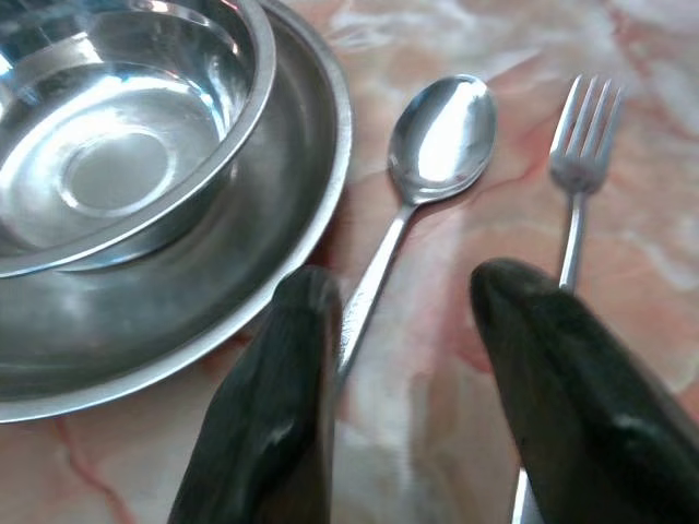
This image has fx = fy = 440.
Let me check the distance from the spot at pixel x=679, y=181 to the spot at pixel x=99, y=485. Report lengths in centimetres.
25 centimetres

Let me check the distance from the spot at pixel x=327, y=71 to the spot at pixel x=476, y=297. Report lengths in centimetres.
11 centimetres

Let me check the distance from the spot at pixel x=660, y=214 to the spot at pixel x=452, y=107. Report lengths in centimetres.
10 centimetres

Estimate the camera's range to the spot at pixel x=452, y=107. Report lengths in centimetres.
17 centimetres

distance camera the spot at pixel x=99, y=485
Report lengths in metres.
0.13 metres

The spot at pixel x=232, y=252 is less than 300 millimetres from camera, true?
yes

